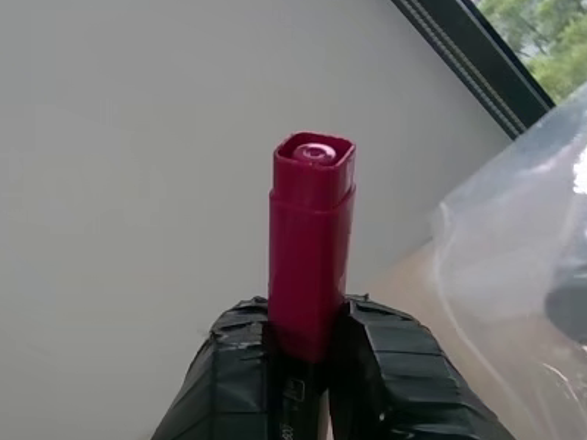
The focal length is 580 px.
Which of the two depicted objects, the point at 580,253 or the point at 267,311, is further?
the point at 580,253

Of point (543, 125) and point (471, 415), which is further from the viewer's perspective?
point (543, 125)

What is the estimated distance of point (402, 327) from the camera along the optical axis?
0.081 m

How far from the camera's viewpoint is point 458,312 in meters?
0.376

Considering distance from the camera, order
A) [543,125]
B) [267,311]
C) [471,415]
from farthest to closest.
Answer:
[543,125]
[267,311]
[471,415]

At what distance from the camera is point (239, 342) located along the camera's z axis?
7.8 cm

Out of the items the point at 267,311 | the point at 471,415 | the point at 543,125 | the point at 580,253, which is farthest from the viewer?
the point at 543,125

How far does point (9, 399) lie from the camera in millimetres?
771

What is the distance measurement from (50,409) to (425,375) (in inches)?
32.54

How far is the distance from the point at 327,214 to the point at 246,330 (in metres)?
0.020

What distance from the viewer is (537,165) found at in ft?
1.040

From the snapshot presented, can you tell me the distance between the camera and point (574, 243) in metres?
0.266

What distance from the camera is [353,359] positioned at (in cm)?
7.7

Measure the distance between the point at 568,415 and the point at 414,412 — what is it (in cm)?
23.8

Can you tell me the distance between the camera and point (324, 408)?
0.296ft

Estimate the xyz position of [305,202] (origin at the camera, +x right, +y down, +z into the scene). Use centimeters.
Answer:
(0.1, -0.2, 7.4)

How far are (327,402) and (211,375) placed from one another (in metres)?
0.027

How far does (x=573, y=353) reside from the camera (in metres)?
0.256

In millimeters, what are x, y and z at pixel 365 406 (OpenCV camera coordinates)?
(8, 22, 68)

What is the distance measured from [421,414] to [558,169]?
268mm

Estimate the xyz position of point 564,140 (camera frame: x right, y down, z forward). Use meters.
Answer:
(0.136, -0.039, 0.312)

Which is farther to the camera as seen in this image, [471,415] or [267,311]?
[267,311]
